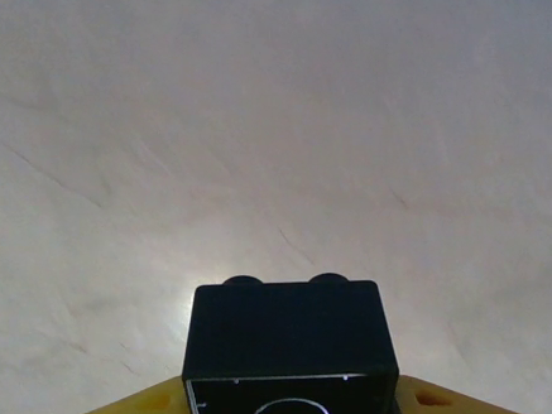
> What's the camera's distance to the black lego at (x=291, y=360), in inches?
3.0 in
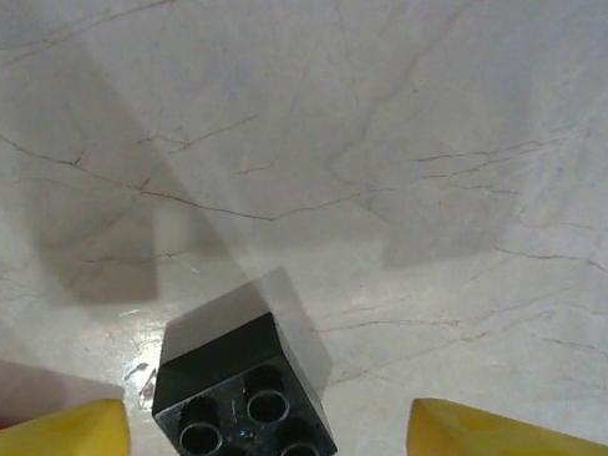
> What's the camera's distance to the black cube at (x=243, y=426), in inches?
4.2 in
